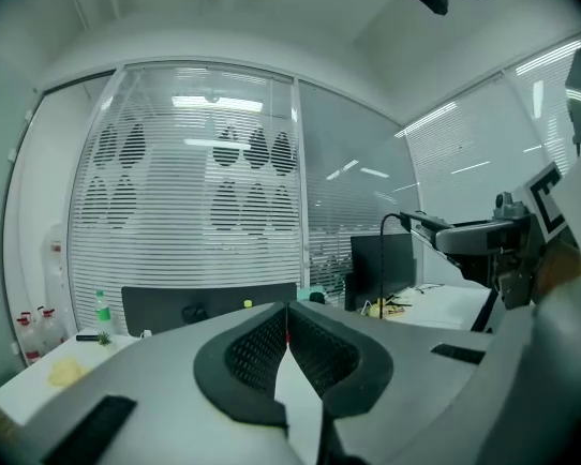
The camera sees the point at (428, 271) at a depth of 123.7 centimetres.
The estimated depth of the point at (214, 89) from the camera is 69.6 centimetres.
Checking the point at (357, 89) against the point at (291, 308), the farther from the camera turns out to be the point at (357, 89).
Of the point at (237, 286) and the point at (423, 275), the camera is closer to the point at (237, 286).
